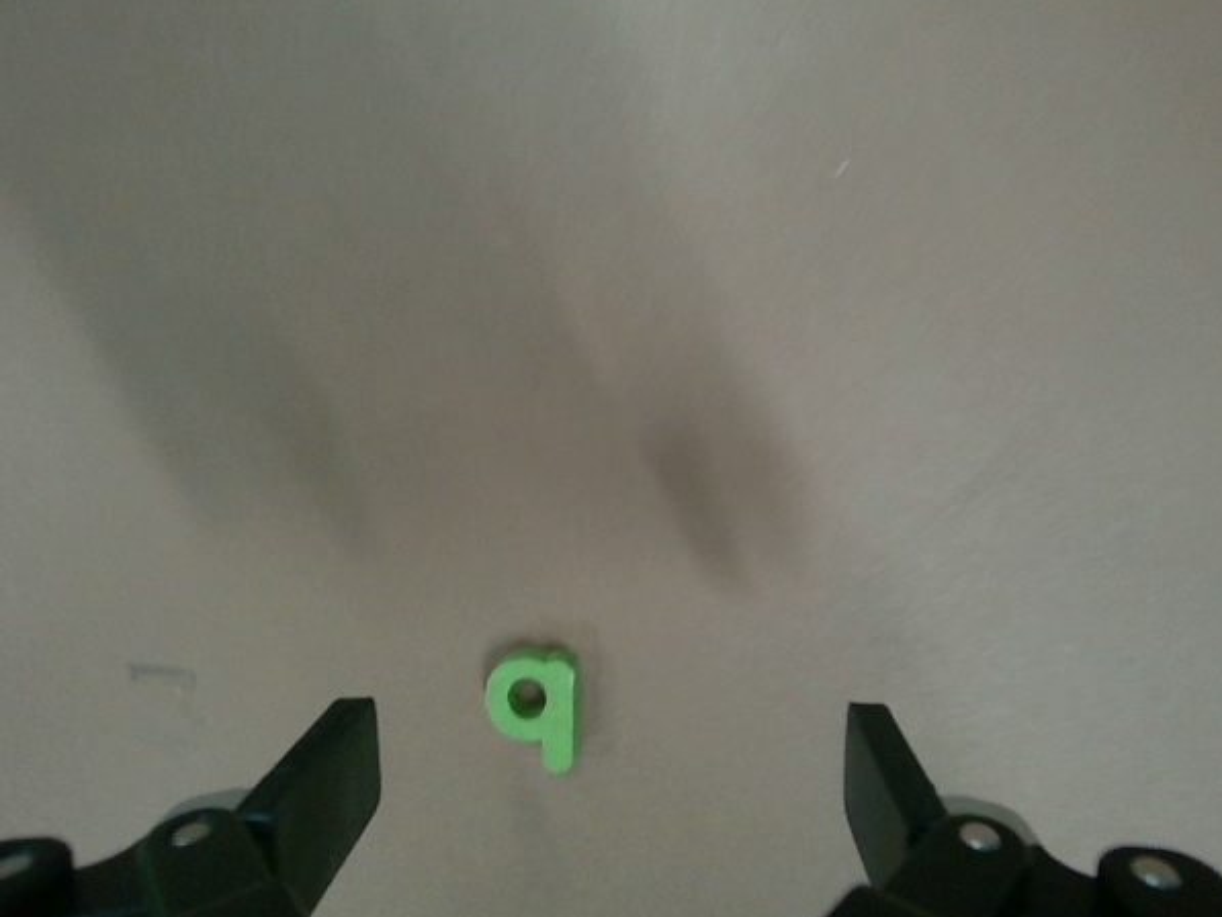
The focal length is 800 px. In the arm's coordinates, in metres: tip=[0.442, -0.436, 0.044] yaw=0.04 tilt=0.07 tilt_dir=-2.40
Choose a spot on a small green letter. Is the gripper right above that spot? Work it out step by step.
Small green letter: pixel (535, 680)
Spot straight below the gripper: (633, 652)
Gap right in the picture ≈ -0.027 m
Gap up in the picture ≈ -0.008 m
Picture right, in the arm's axes = (cos(yaw), sin(yaw)) = (cos(0.04), sin(0.04)) = (0.999, 0.040)
Picture up, in the arm's axes = (-sin(yaw), cos(yaw)) = (-0.040, 0.999)
Move = gap right · picture right + gap up · picture up = -0.027 · (0.999, 0.040) + (-0.008) · (-0.040, 0.999) = (-0.027, -0.009) m
Goal = tip + move = (0.442, -0.436) + (-0.027, -0.009) = (0.415, -0.445) m
Distance to move = √((-0.027)² + (-0.009)²) = 0.028 m
Lined up (within 0.02 m)? 0.028 ≥ 0.02, so no
